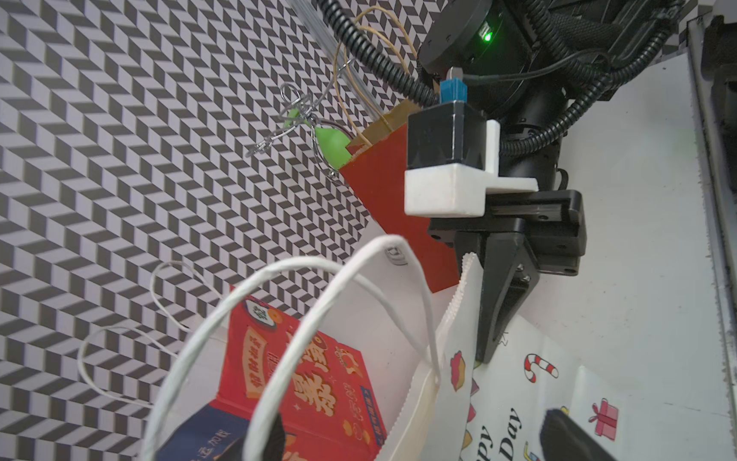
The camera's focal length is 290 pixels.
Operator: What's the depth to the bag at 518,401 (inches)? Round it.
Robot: About 7 in
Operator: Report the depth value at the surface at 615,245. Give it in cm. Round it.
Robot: About 35 cm
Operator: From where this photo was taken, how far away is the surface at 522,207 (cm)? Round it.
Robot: About 17 cm
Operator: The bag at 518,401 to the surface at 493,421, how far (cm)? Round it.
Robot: About 3 cm
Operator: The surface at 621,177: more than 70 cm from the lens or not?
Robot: Nope
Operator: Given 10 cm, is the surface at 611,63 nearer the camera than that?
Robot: Nope
